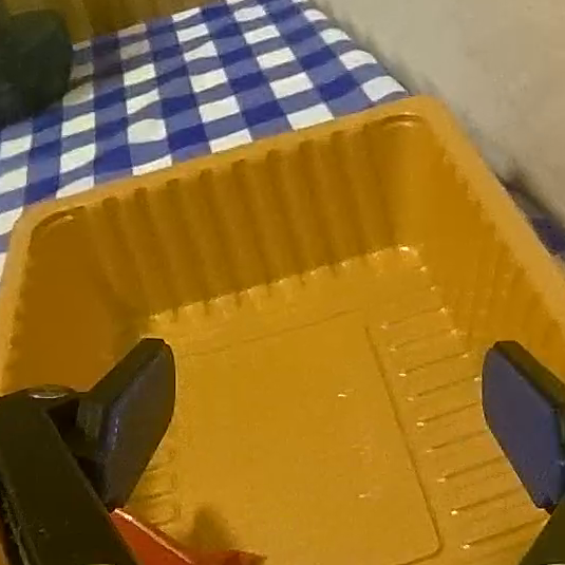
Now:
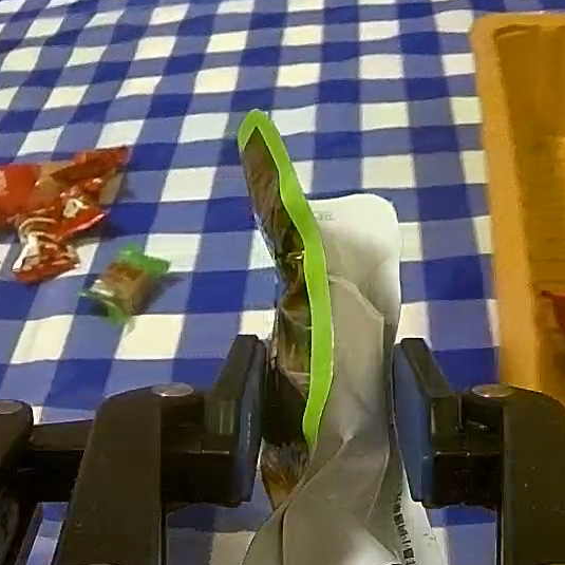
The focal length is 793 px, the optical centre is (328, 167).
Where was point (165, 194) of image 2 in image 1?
out of view
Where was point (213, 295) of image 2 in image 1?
out of view
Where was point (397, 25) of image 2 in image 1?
[21, 212]
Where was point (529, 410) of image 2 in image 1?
on the gripper
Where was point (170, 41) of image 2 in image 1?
out of view
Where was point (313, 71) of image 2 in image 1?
out of view
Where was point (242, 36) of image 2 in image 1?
out of view
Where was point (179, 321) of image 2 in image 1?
out of view
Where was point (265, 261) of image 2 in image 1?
out of view
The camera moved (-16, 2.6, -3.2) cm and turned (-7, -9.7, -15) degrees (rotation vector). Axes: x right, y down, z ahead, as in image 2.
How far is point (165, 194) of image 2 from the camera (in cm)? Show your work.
Match in image 1: out of view, so can't triangulate
Depth by eye ≈ 42.1 cm
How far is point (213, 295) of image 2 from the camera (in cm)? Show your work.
Match in image 1: out of view, so can't triangulate
Depth by eye ≈ 35.7 cm
